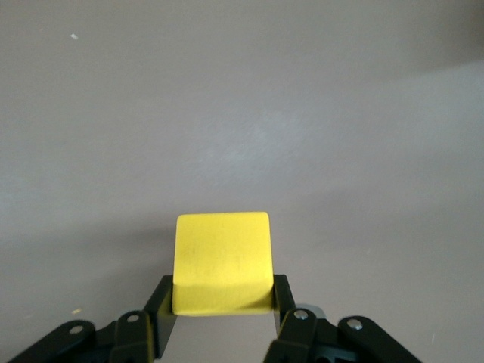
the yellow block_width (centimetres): 4.8
